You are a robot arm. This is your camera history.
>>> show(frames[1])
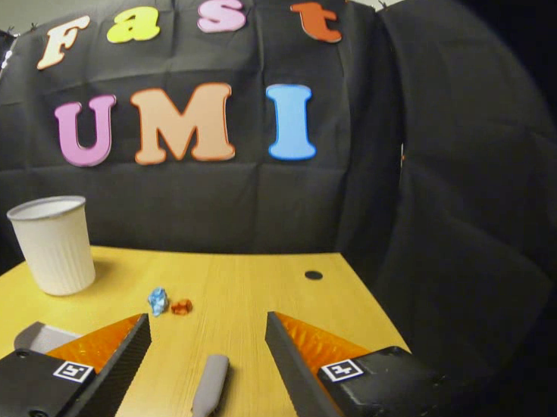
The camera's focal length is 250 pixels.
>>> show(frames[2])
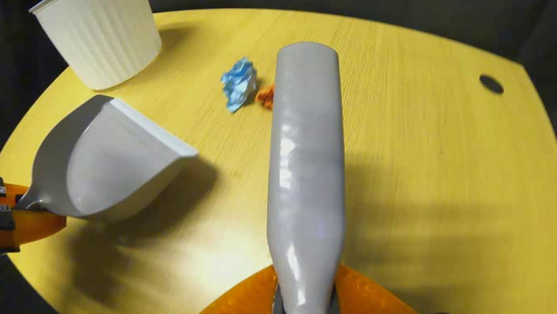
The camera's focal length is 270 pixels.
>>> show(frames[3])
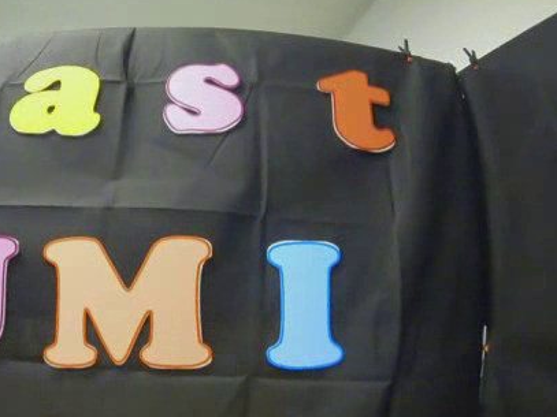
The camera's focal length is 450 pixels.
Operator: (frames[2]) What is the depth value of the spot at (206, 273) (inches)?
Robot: 9.6
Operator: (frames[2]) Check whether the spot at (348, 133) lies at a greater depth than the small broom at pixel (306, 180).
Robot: Yes
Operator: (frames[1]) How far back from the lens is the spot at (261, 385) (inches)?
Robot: 12.5
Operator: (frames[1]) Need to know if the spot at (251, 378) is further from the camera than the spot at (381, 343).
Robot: No
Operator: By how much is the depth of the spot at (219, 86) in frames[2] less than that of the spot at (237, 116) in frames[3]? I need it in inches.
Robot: 16.7
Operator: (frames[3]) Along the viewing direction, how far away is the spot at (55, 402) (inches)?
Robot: 22.4
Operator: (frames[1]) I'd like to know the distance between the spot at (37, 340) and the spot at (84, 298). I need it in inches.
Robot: 8.2
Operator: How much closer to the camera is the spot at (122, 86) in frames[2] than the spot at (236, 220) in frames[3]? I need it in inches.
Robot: 12.1
